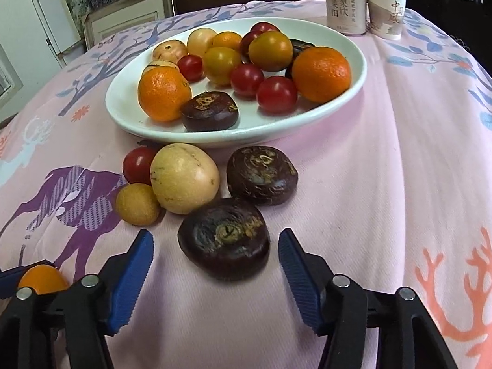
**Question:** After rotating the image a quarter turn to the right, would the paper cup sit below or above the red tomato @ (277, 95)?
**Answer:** below

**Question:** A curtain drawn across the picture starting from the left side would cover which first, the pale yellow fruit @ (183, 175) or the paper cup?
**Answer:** the pale yellow fruit

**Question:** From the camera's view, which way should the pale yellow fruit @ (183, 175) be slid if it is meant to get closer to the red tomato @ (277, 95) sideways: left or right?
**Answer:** right

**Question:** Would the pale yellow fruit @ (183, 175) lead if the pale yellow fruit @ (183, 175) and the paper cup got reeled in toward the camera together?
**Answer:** yes

